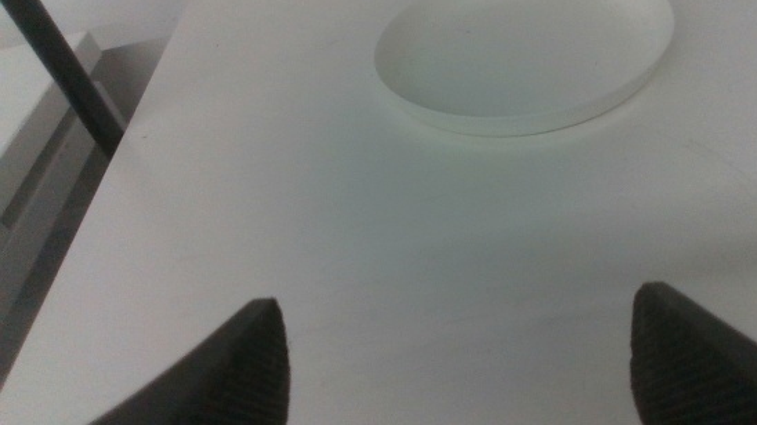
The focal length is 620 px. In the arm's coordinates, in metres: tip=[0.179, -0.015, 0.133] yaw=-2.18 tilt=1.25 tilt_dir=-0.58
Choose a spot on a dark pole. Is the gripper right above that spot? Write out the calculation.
Dark pole: at (22, 4)
Spot straight below the gripper: below the image
Error right in the image ~ -0.245 m
Error up in the image ~ 0.273 m
Image right, in the arm's axes = (cos(yaw), sin(yaw)) = (cos(-2.18), sin(-2.18)) = (-0.572, -0.820)
Image up, in the arm's axes = (-sin(yaw), cos(yaw)) = (0.820, -0.572)
Move = error right * image right + error up * image up = -0.245 * (-0.572, -0.820) + 0.273 * (0.820, -0.572) = (0.364, 0.045) m
New position = tip + move = (0.179, -0.015) + (0.364, 0.045) = (0.543, 0.030) m
Length of the move = sqrt(0.364**2 + 0.045**2) = 0.367 m
Lined up (within 0.02 m)? 0.367 >= 0.02, so no
